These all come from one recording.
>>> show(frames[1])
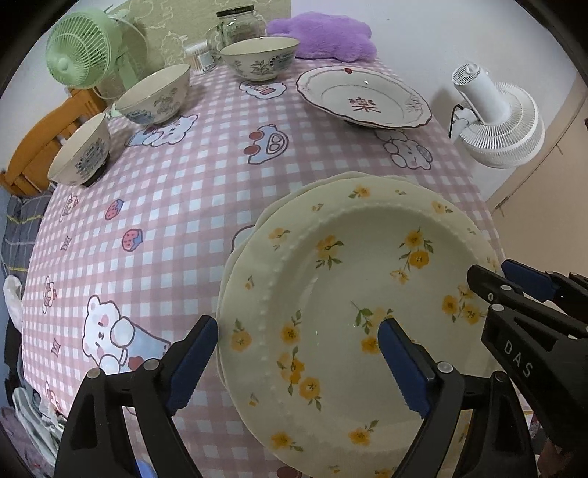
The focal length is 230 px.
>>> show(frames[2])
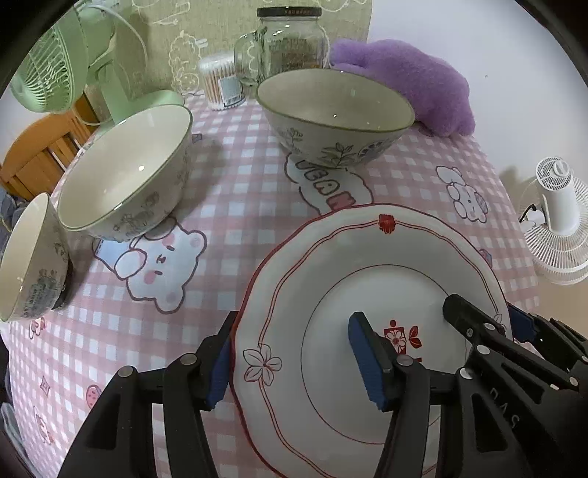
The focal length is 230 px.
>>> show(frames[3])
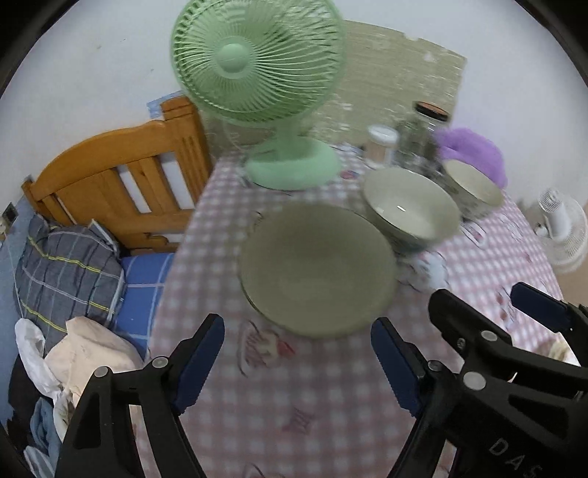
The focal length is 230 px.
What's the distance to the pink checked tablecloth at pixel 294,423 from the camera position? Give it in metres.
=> about 0.158 m
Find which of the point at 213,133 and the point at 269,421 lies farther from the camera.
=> the point at 213,133
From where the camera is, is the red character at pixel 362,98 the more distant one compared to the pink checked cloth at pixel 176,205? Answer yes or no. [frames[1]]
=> yes
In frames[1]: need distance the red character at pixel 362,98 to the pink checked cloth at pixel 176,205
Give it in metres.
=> about 0.279 m
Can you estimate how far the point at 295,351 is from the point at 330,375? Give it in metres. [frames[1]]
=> about 0.029 m
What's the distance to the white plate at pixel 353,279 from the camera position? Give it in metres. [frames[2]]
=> about 0.133 m
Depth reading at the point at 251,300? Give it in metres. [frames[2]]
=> about 0.104 m
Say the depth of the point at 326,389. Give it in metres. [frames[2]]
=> about 0.110 m
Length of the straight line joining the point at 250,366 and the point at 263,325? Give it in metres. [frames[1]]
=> about 0.024 m
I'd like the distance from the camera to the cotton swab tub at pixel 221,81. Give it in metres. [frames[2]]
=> about 0.203 m
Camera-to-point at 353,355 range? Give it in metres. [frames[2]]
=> about 0.120 m
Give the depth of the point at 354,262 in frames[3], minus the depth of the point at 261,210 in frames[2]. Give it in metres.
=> 0.032 m
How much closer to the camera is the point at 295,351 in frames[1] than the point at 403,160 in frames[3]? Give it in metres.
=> 0.250 m
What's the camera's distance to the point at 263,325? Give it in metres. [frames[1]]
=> about 0.117 m
